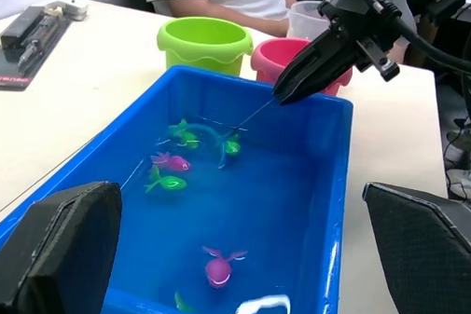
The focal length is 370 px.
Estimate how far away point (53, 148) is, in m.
0.374
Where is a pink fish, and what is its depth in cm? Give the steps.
Pixel: (175, 163)
Edges: (151, 157), (189, 166)
Size in the image = sqrt((189 - 151)^2 + (166 - 157)^2) = 39 px
Real size: about 3.7 cm
Depth = focal length * real size / size in the image = 370 * 3.7 / 39 = 35.1 cm
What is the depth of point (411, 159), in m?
0.420
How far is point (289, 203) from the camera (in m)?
0.317
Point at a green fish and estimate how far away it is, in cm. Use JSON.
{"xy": [172, 184], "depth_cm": 32.4}
